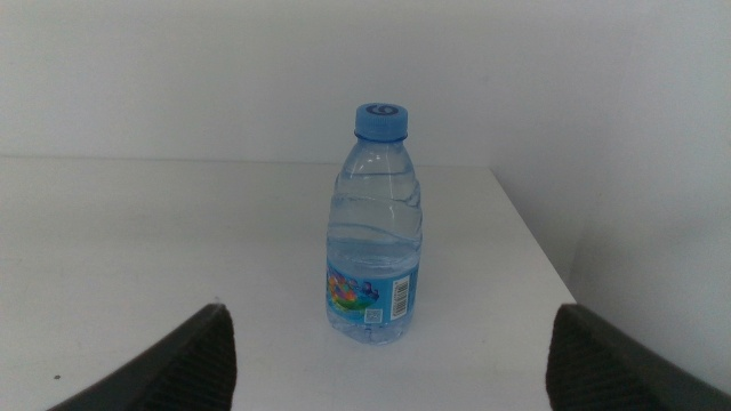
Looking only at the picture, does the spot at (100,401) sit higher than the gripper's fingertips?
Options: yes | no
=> no
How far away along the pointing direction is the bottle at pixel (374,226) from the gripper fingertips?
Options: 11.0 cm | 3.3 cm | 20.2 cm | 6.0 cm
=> 20.2 cm
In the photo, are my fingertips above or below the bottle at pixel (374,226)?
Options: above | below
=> below
